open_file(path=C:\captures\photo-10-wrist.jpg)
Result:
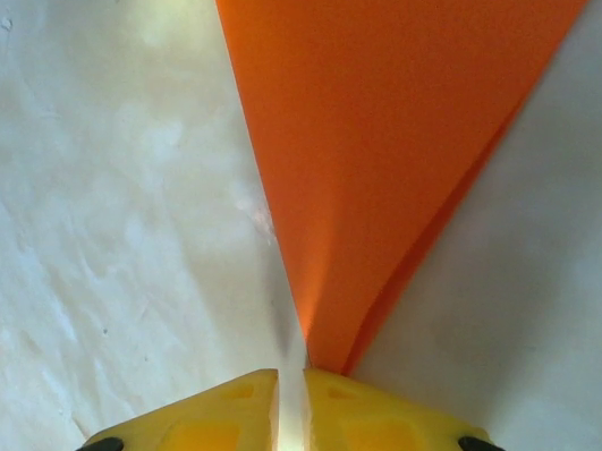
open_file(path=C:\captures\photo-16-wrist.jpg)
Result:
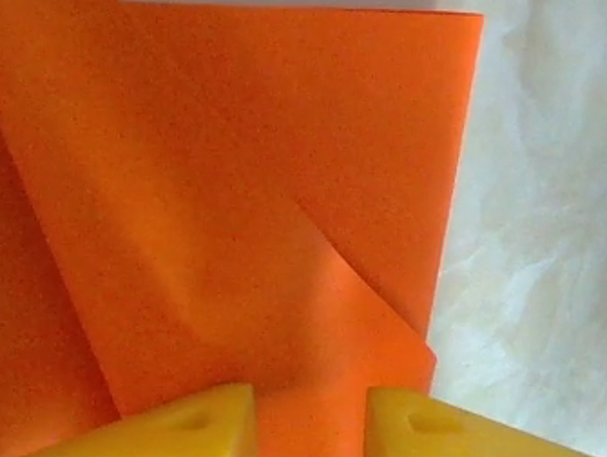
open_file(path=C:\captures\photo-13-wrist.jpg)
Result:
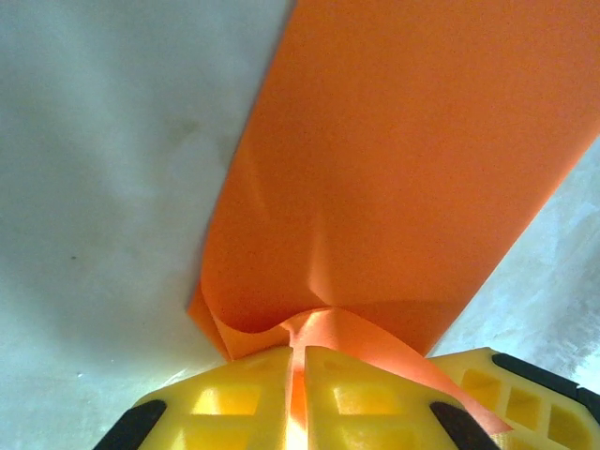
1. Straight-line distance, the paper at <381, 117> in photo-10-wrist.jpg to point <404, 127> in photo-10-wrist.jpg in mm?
4 millimeters
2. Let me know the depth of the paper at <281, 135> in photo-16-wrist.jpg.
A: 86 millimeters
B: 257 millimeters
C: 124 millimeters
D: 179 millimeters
A
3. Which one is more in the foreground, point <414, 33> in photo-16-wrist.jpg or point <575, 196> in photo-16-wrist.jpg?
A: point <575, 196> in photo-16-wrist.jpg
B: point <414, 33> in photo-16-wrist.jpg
B
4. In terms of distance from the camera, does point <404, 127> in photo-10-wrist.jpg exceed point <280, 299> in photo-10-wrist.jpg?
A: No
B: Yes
A
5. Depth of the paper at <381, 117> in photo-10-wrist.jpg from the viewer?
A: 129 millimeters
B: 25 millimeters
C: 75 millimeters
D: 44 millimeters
C
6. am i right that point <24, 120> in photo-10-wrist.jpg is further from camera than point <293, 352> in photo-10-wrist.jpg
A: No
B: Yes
B
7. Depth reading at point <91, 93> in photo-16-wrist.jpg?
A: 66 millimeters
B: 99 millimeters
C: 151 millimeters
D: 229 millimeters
A
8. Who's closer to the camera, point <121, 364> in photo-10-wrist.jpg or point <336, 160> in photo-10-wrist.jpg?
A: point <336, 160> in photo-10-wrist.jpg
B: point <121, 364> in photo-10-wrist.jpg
A
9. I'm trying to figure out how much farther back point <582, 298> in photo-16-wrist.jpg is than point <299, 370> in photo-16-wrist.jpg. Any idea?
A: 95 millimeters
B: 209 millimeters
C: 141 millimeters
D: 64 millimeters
A
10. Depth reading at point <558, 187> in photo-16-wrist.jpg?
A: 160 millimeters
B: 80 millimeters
A
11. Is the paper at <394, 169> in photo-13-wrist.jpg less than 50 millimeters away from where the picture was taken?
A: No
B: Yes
A
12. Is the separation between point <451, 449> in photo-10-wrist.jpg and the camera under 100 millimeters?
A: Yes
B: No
A
